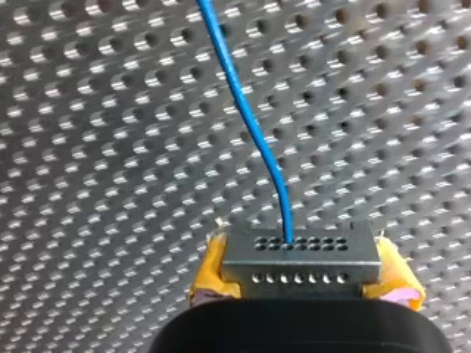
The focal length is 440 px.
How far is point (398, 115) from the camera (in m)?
0.247
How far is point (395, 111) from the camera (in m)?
0.247
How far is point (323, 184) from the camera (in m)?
0.276
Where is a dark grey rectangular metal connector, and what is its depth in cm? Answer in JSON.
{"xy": [321, 266], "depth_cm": 12.2}
